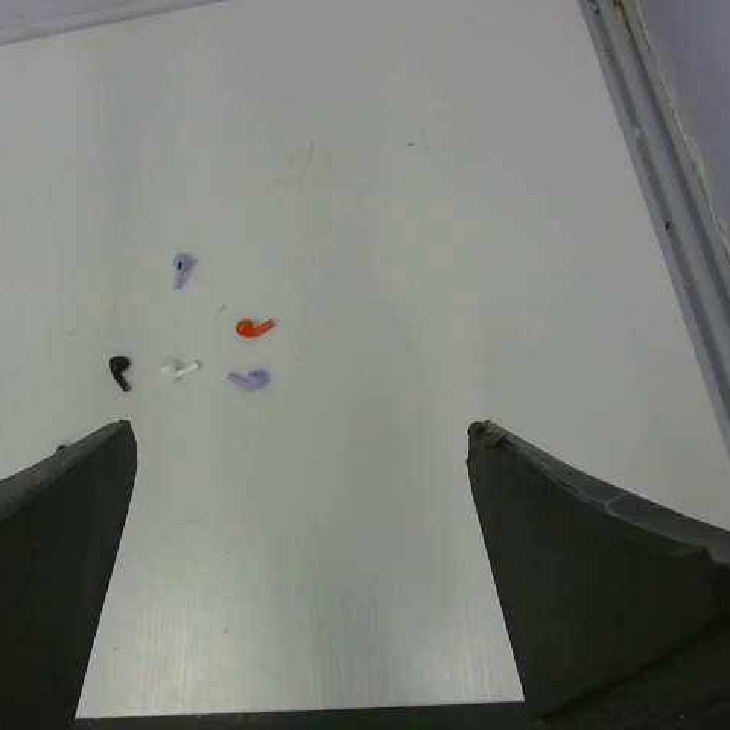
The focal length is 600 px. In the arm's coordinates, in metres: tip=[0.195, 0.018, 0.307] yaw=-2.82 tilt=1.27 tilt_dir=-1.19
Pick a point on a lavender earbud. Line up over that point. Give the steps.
Lavender earbud: at (257, 379)
Where the gripper would land: (374, 544)
Gap right in the image ≈ -0.088 m
Gap up in the image ≈ 0.128 m
Image right, in the arm's axes = (cos(yaw), sin(yaw)) = (cos(-2.82), sin(-2.82)) = (-0.949, -0.316)
Image up, in the arm's axes = (-sin(yaw), cos(yaw)) = (0.316, -0.949)
Move = gap right × image right + gap up × image up = -0.088 × (-0.949, -0.316) + 0.128 × (0.316, -0.949) = (0.124, -0.094) m
Goal = tip + move = (0.195, 0.018) + (0.124, -0.094) = (0.319, -0.076) m
Length of the move = √(0.124² + (-0.094)²) = 0.156 m
Lined up before the move (within 0.02 m)? 0.156 ≥ 0.02, so no
